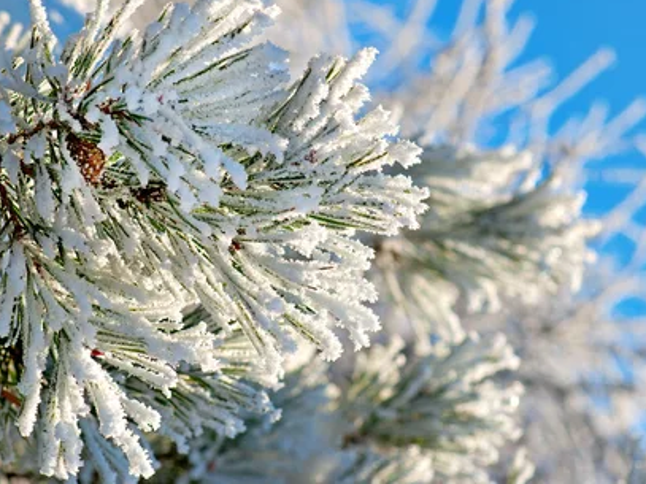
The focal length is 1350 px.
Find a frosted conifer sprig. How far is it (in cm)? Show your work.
Position in the image: (483, 240)
Opposite edges: (381, 295), (576, 192)
Apparent size = √((576 − 381)² + (295 − 192)²) = 221 px
Actual size ≈ 11.0 cm
Distance from the camera = focal length × actual size ÷ apparent size = 1350 × 11.0 ÷ 221 = 67.2 cm
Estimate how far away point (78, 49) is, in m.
0.421
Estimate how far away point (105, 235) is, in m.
0.432
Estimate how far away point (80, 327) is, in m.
0.420
